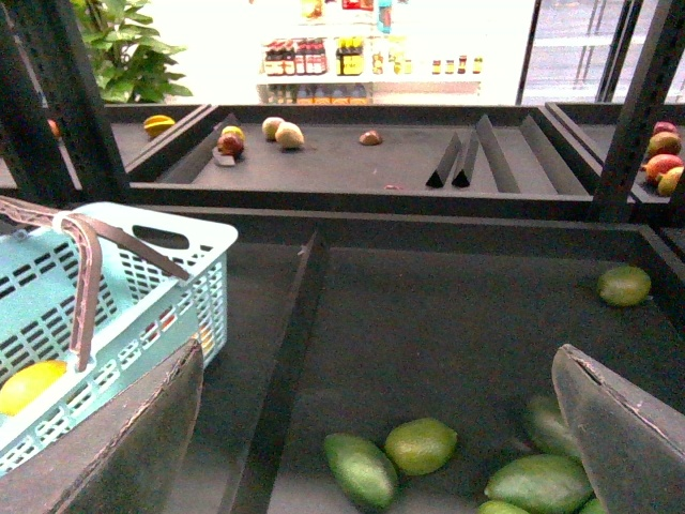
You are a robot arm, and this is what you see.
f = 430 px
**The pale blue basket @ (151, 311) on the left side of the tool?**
yes

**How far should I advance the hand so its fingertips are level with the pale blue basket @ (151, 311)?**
approx. 267mm

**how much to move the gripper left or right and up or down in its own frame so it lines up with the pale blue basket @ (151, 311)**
201mm left; 186mm down

